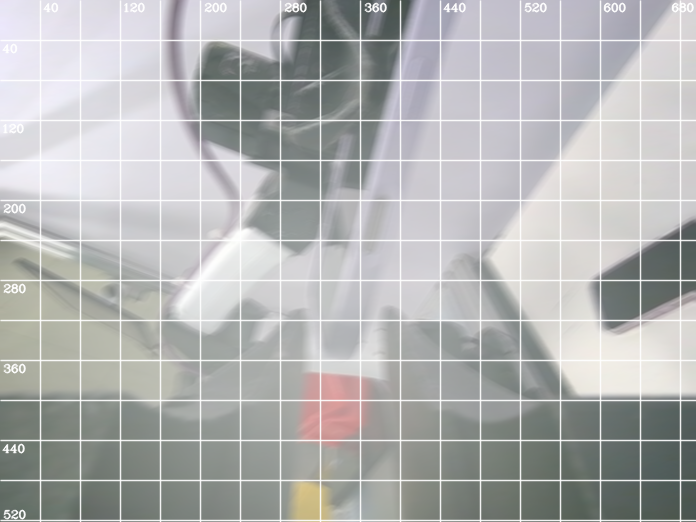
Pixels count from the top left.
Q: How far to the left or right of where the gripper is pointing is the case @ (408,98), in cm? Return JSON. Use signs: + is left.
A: {"left_cm": -1.8}
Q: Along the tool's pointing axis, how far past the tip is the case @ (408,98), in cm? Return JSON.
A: {"result_cm": 2.9}
